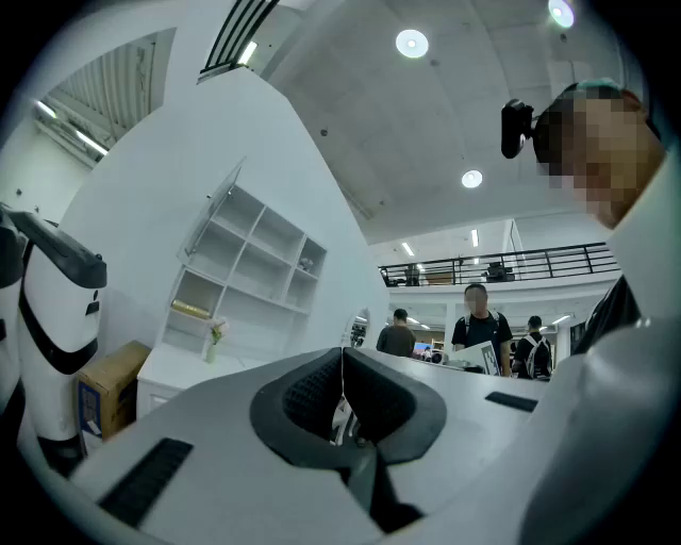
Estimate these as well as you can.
Q: Who's farther from the camera here, point (242, 302) or point (369, 200)?
Options: point (369, 200) | point (242, 302)
A: point (369, 200)
Q: Who's farther from the camera here, point (418, 251) or point (321, 181)?
Options: point (418, 251) | point (321, 181)
A: point (418, 251)
Q: Who's farther from the camera here, point (394, 146) or point (361, 259)?
Options: point (394, 146) | point (361, 259)
A: point (394, 146)
Q: What is the depth value of point (260, 341)?
Options: 0.7 metres | 3.8 metres | 2.2 metres | 1.3 metres
A: 1.3 metres
Q: Tell me the distance between point (260, 341) and point (418, 251).
Options: 3.5 metres | 6.9 metres | 13.6 metres | 26.6 metres
A: 6.9 metres
Q: Q: distance between point (321, 181) and point (369, 200)?
Options: 9.1 metres | 4.0 metres | 6.1 metres
A: 4.0 metres
Q: What's the 3D distance point (242, 302) to point (394, 146)?
Options: 1.4 metres | 5.3 metres | 10.4 metres | 2.7 metres
A: 5.3 metres
